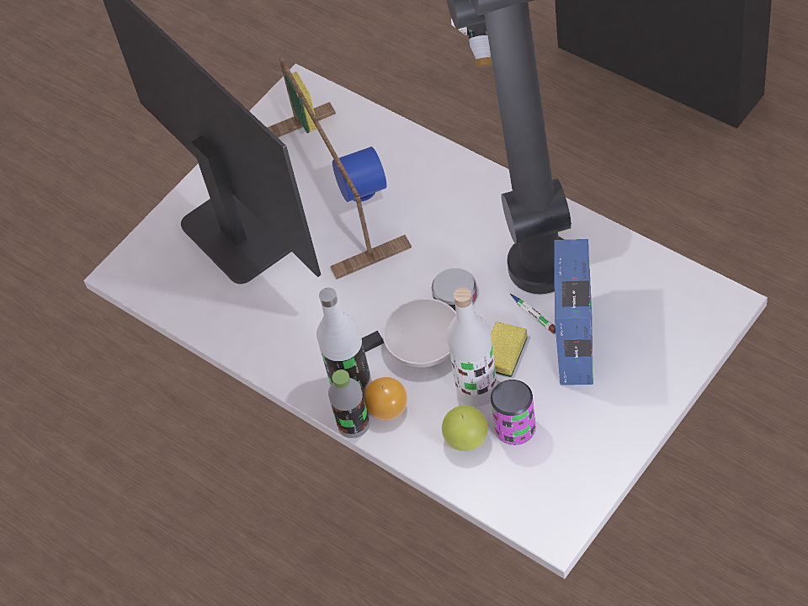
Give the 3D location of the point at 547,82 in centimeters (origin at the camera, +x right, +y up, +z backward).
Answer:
(40.2, 61.8, -479.6)

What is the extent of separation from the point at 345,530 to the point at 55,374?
91.5 centimetres

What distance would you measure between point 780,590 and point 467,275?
117.2 cm

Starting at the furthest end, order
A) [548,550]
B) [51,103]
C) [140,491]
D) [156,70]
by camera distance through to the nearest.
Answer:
[51,103]
[140,491]
[156,70]
[548,550]

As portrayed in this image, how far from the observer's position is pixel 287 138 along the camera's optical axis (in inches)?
139.41

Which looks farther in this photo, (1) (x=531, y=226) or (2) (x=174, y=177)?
(2) (x=174, y=177)

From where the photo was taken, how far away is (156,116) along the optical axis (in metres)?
3.397

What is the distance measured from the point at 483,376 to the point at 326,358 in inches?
11.06

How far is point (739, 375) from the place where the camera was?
417.7 centimetres

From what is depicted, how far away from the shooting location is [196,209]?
344.8 centimetres

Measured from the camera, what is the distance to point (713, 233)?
443.0cm

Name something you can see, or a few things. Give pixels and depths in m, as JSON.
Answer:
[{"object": "bowl", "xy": [419, 332], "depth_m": 3.220}, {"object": "marker", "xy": [534, 314], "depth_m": 3.201}]

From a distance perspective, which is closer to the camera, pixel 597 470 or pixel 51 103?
pixel 597 470

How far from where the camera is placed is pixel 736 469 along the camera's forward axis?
158.77 inches

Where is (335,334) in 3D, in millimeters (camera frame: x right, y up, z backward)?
(-119, -55, -2981)

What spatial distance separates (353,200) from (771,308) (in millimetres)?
1395

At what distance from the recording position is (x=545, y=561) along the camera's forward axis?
292.7 cm

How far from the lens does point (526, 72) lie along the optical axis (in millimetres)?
2876
